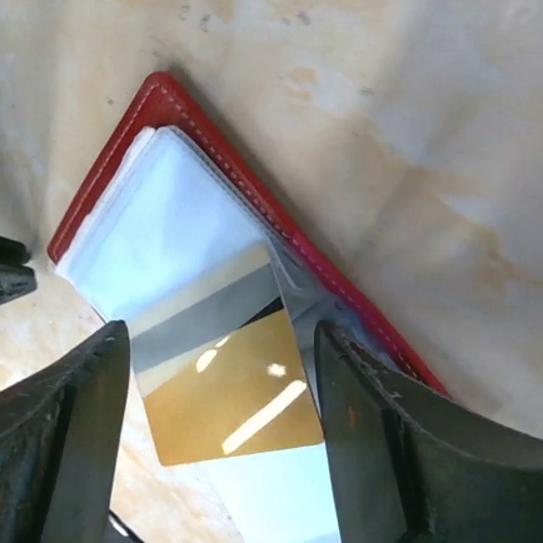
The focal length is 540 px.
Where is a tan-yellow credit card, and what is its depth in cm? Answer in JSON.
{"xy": [223, 385], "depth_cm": 16.5}
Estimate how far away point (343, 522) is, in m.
0.114
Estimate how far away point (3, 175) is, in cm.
22.0
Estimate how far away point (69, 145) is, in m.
0.189
